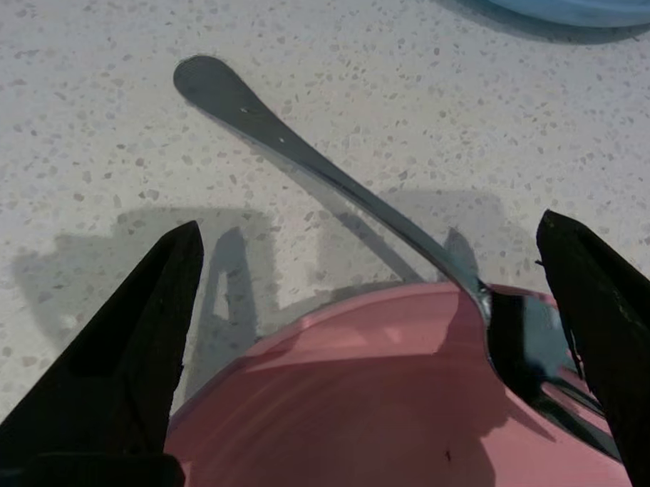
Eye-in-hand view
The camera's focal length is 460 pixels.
Measured from the camera, point column 145, row 223 is 149 millimetres away.
Measured from the camera, the speckled countertop located at column 21, row 95 is 159 millimetres away.
Measured from the camera, point column 532, row 55 is 195 millimetres away.
Measured from the camera, point column 326, row 253 is 153 millimetres away.
Measured from the camera, point column 389, row 168 is 167 millimetres away.
